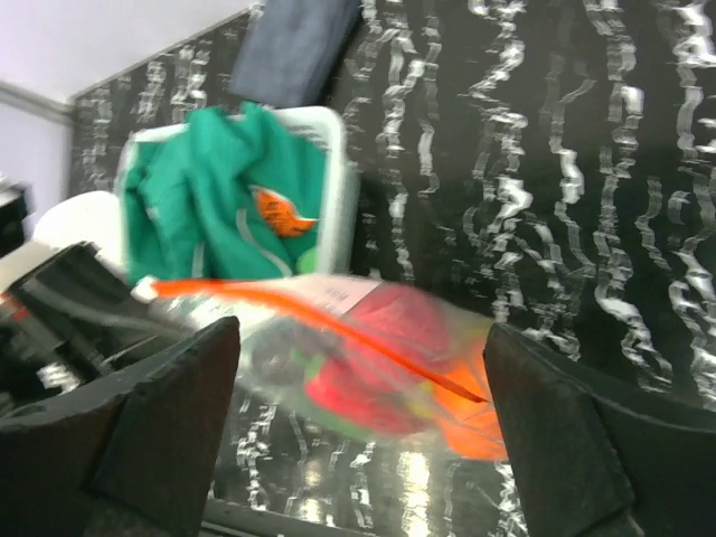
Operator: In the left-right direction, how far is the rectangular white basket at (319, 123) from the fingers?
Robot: 4.0 cm to the left
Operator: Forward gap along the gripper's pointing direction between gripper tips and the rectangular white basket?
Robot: 31.1 cm
